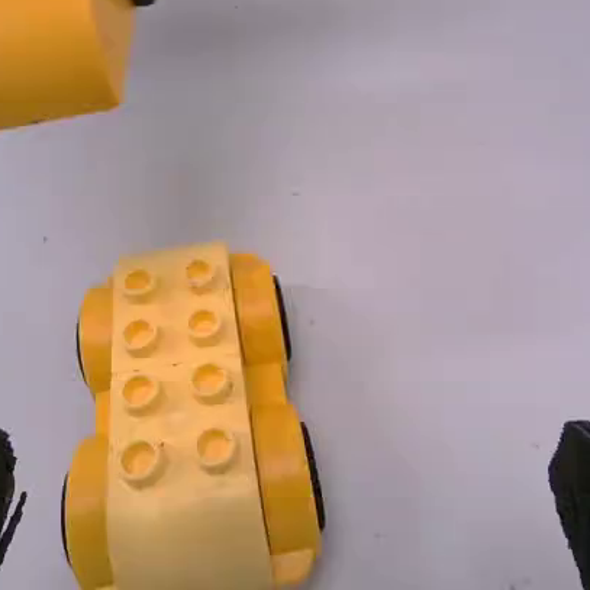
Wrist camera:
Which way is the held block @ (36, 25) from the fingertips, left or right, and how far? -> 5 cm to the left.
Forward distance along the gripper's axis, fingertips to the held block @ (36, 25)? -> 4 cm.
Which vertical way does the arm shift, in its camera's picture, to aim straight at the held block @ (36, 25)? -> Up.
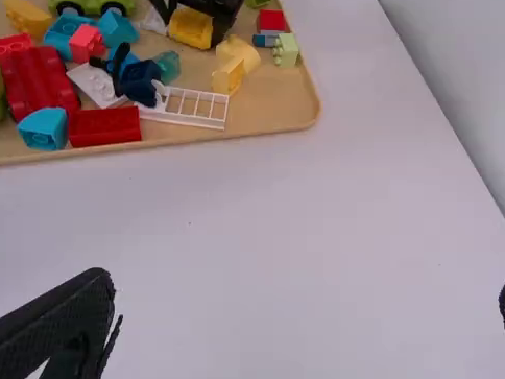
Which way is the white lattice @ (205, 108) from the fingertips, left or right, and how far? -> 12 cm to the left.
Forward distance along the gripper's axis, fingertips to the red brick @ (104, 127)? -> 29 cm.
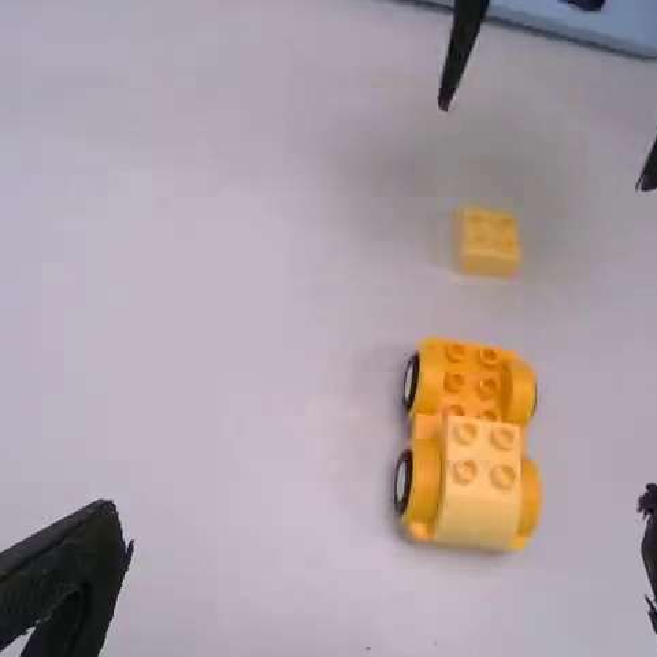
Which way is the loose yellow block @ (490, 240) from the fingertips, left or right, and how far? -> 6 cm to the right.
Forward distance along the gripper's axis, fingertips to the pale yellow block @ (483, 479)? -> 10 cm.
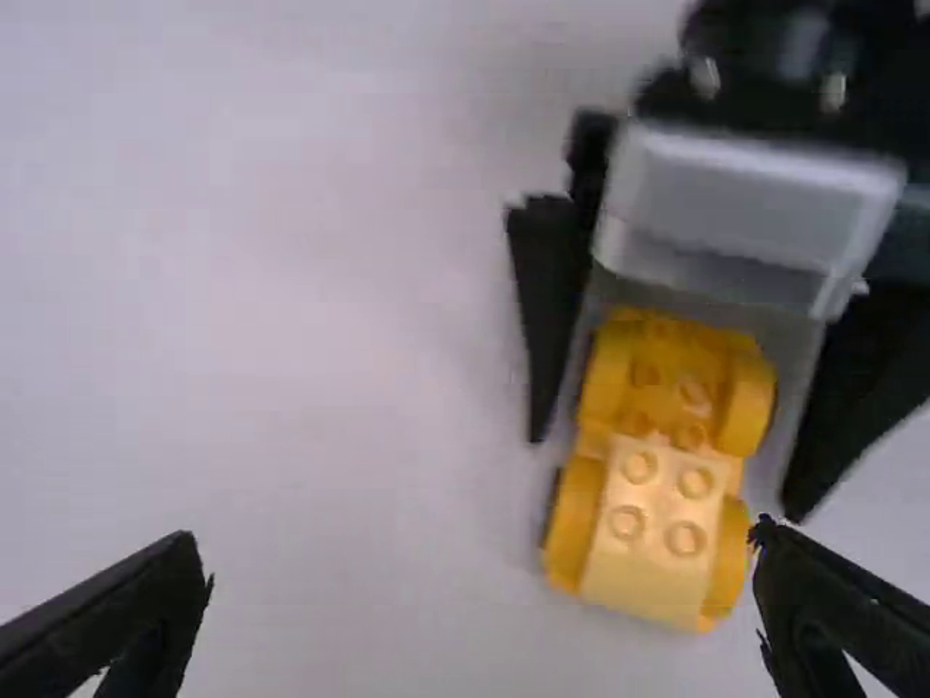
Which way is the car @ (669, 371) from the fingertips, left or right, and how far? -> 6 cm to the right.
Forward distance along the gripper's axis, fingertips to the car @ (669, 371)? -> 10 cm.
